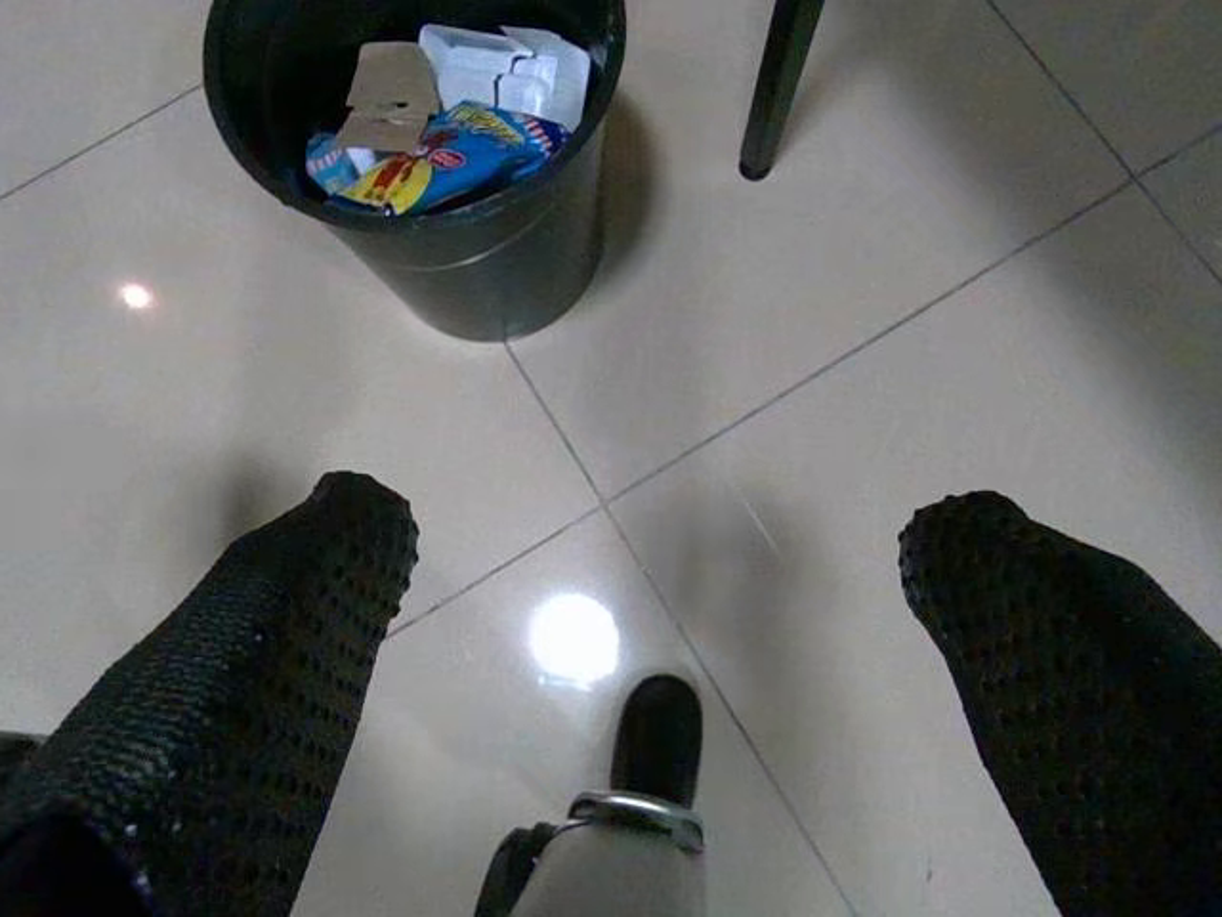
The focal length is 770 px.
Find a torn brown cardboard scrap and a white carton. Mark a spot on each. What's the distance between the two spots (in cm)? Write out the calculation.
Torn brown cardboard scrap: at (386, 86), depth ≈ 55.0 cm
White carton: at (501, 63), depth ≈ 55.4 cm
Offset in the image plane ≈ 8.4 cm
Depth offset = 55.4 − 55.0 = 0.4 cm
Total distance = √(offset in the image plane² + depth offset²) = √(8.4² + 0.4²) = 8.4 cm
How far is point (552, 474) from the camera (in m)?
0.673
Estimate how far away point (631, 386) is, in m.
0.682
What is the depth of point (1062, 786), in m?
0.071
